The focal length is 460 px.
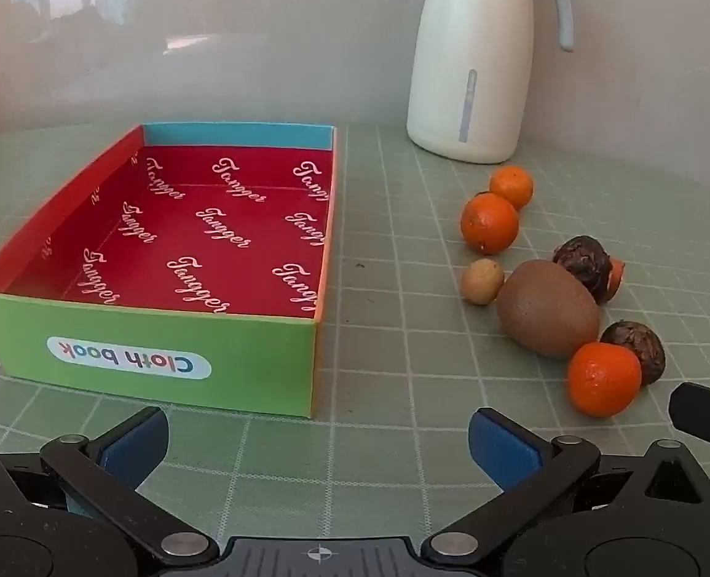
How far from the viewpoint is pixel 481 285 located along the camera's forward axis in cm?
26.5

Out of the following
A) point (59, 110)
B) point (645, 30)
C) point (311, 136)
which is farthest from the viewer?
point (59, 110)

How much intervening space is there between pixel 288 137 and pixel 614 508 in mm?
348

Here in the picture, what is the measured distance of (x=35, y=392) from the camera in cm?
18.4

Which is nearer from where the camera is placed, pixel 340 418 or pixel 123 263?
pixel 340 418

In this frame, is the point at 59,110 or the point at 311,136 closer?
the point at 311,136

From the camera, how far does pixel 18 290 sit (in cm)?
19.7

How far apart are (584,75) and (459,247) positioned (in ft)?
1.29

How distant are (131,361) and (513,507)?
16.2cm

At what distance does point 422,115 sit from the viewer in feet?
1.54

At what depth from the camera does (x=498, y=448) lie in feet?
0.37

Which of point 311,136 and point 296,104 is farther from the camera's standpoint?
point 296,104

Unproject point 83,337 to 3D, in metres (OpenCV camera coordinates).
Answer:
(-0.112, 0.020, 0.167)

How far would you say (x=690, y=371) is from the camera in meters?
0.24

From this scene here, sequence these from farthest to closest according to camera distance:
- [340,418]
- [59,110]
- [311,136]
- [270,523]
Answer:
[59,110], [311,136], [340,418], [270,523]

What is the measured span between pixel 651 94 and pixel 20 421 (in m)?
0.77

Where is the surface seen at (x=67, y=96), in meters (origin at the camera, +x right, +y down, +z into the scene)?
(-0.413, -0.286, 0.535)

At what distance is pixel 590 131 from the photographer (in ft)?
1.84

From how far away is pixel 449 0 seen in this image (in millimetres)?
390

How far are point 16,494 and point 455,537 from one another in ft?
0.25

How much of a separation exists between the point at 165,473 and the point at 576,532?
0.16 metres

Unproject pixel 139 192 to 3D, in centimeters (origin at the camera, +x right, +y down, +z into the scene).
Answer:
(-18.0, -8.2, 35.2)

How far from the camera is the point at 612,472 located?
0.08 meters
